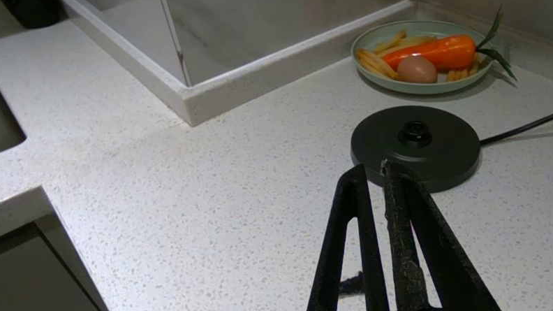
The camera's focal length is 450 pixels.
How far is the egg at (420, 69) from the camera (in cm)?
55.4
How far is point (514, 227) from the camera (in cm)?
41.1
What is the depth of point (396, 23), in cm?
68.2
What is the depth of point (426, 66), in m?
0.565
